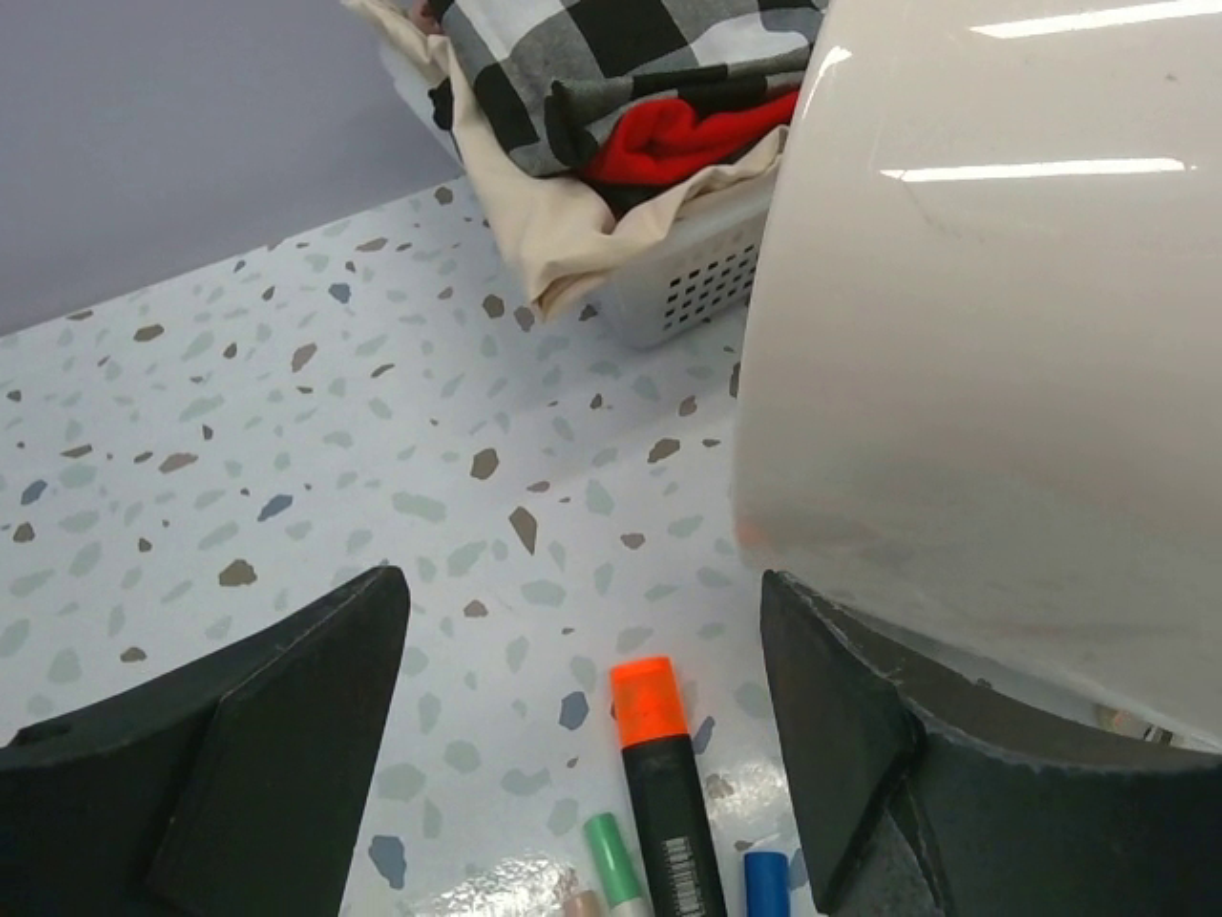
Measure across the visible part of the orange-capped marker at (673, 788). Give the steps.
Real size ≈ 2.6 cm
Edges: (631, 798), (700, 783)
Apparent size = √((700 - 631)² + (798 - 783)²) = 71 px
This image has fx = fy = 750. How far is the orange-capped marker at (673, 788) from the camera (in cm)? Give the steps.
Depth = focal length · real size / apparent size = 750 · 2.6 / 71 = 27.5 cm
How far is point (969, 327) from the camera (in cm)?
14.0
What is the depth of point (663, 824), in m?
0.27
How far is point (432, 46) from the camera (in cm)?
35.1
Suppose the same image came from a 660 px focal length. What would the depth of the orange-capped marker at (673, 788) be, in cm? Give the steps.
Depth = focal length · real size / apparent size = 660 · 2.6 / 71 = 24.2 cm
